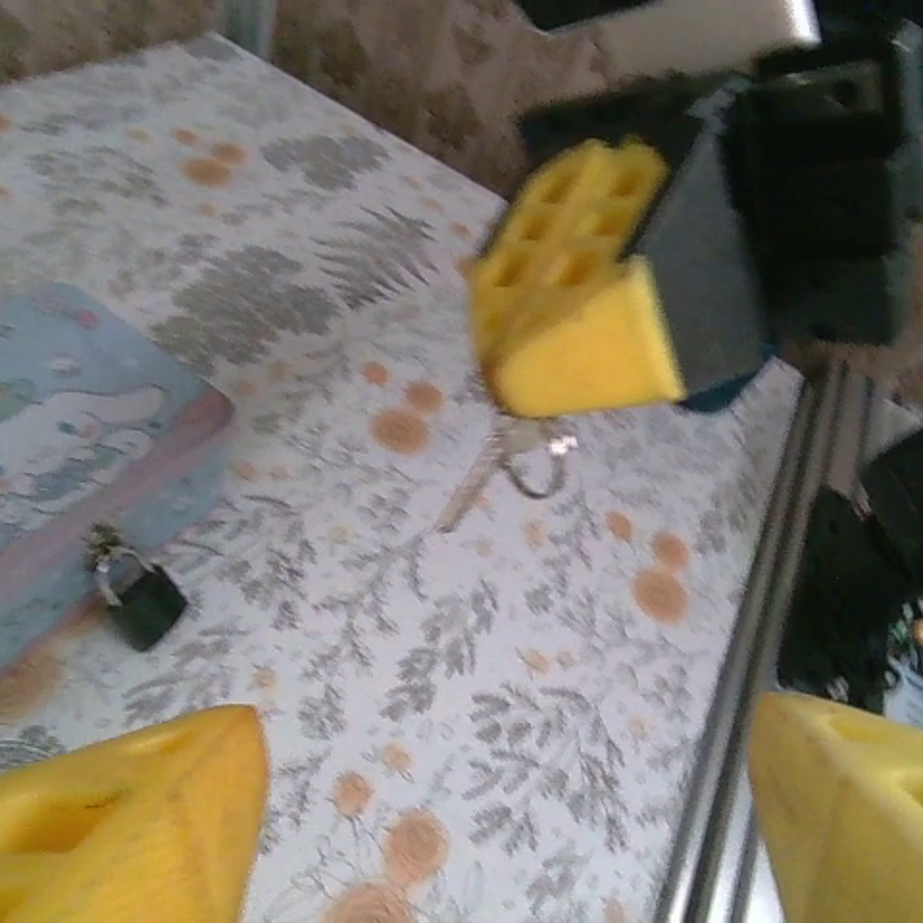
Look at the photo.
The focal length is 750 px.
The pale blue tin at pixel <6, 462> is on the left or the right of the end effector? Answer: Left.
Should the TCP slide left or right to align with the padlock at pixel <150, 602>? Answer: Left.
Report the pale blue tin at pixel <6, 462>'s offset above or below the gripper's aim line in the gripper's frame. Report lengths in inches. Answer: Down by 3 in.
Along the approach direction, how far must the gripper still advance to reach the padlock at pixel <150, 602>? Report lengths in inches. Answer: 9 in.
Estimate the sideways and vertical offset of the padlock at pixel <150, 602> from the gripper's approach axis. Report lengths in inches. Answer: Left by 6 in and down by 6 in.
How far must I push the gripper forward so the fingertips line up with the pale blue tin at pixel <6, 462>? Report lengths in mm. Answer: 217 mm.
